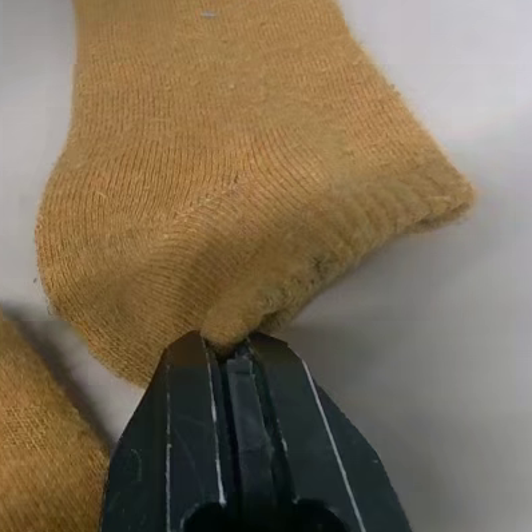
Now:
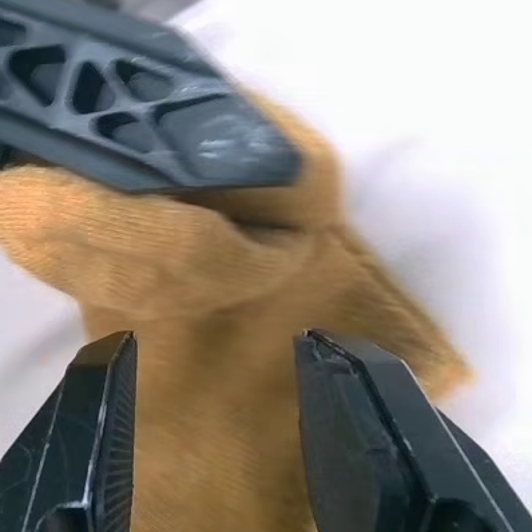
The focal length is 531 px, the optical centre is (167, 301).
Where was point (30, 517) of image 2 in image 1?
on the gripper
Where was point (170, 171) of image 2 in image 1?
moved
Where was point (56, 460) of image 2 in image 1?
on the gripper
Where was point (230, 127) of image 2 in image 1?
moved
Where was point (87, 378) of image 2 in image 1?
on the gripper
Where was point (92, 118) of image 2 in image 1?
moved
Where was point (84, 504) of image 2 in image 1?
on the gripper
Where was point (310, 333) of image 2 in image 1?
on the gripper
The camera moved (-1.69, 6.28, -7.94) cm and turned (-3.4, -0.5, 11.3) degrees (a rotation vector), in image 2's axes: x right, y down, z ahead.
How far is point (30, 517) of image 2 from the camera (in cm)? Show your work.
Match in image 1: it moves with the camera, so can't triangulate
Depth ≈ 5.7 cm
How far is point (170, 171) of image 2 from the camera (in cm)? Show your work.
Match in image 1: it moved, so can't triangulate
Depth ≈ 9.1 cm
